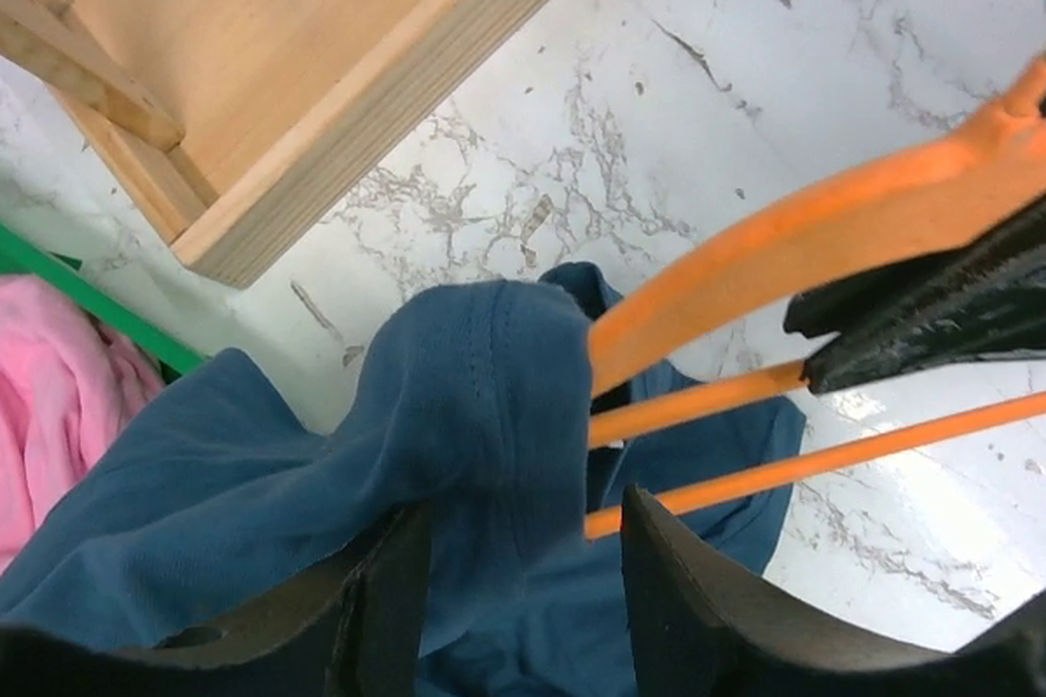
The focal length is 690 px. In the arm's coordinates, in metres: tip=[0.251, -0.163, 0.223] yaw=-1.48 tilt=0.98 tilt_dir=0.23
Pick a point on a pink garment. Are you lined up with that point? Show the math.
Pink garment: at (55, 383)
Going straight down, the gripper lands at: (524, 507)
Gap right in the picture ≈ -0.278 m
Gap up in the picture ≈ 0.058 m
Picture right, in the arm's axes = (cos(yaw), sin(yaw)) = (cos(-1.48), sin(-1.48)) = (0.091, -0.996)
Picture up, in the arm's axes = (-sin(yaw), cos(yaw)) = (0.996, 0.091)
Move = gap right × picture right + gap up × picture up = -0.278 × (0.091, -0.996) + 0.058 × (0.996, 0.091) = (0.032, 0.282) m
Target = tip + move = (0.251, -0.163) + (0.032, 0.282) = (0.283, 0.119) m
Distance to move = √(0.032² + 0.282²) = 0.284 m
Lined up (within 0.02 m)? 0.284 ≥ 0.02, so no
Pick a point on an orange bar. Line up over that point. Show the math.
Orange bar: at (760, 479)
Going straight down, the gripper lands at: (524, 507)
Gap right in the picture ≈ 0.057 m
Gap up in the picture ≈ 0.006 m
Picture right, in the arm's axes = (cos(yaw), sin(yaw)) = (cos(-1.48), sin(-1.48)) = (0.091, -0.996)
Picture up, in the arm's axes = (-sin(yaw), cos(yaw)) = (0.996, 0.091)
Move = gap right × picture right + gap up × picture up = 0.057 × (0.091, -0.996) + 0.006 × (0.996, 0.091) = (0.011, -0.056) m
Target = tip + move = (0.251, -0.163) + (0.011, -0.056) = (0.262, -0.219) m
Distance to move = √(0.011² + (-0.056)²) = 0.057 m
Lined up already (within 0.02 m)? 0.057 ≥ 0.02, so no
